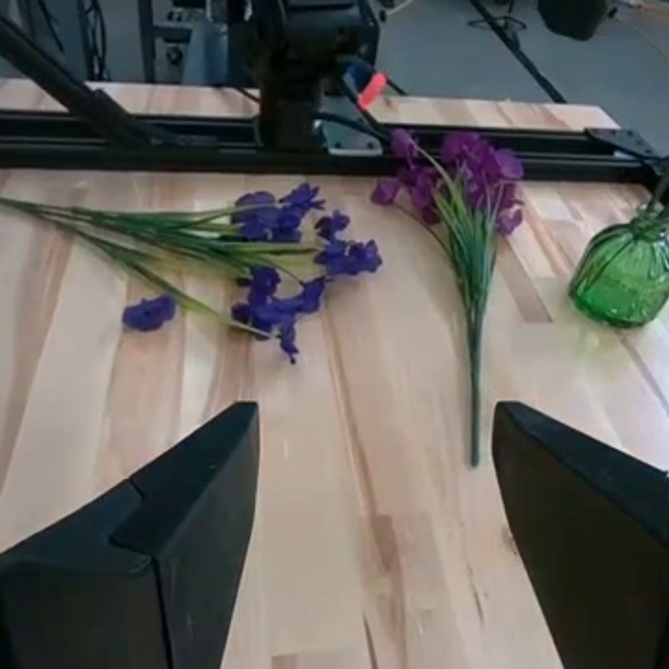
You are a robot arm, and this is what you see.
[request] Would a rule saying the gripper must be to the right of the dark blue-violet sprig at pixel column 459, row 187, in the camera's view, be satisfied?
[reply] no
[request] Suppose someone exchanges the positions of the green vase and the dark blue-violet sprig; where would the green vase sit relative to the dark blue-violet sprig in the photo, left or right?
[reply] left
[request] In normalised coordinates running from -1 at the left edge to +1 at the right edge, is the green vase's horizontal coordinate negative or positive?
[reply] positive
